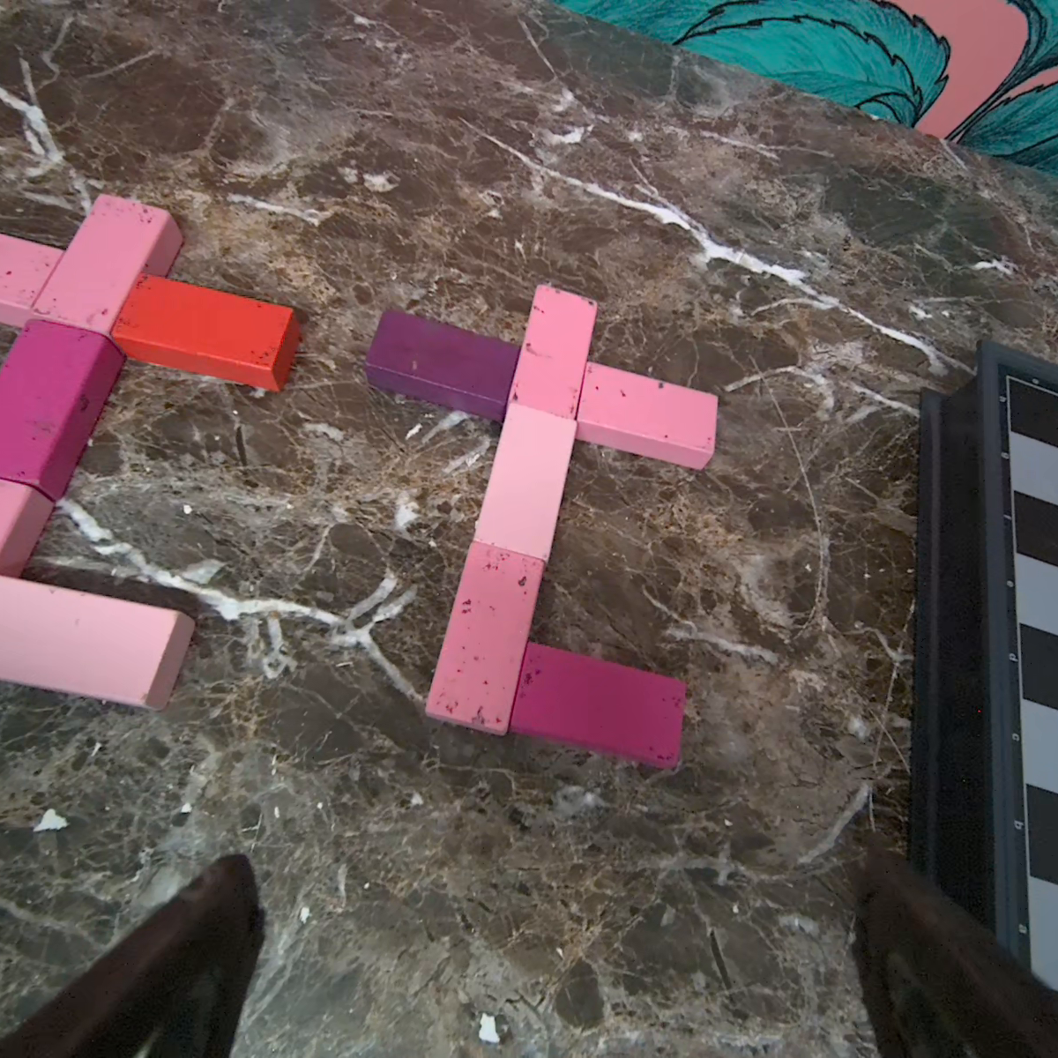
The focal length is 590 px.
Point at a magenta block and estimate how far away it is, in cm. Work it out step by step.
Position in the image: (27, 435)
Endpoints: (6, 480), (75, 328)
Size in the image = sqrt((75 - 6)**2 + (480 - 328)**2) = 167 px
Actual size ~ 5.9 cm
Depth = focal length * actual size / size in the image = 590 * 5.9 / 167 = 20.8 cm
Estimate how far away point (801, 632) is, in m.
0.249
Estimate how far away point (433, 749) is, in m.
0.209
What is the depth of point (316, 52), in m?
0.311
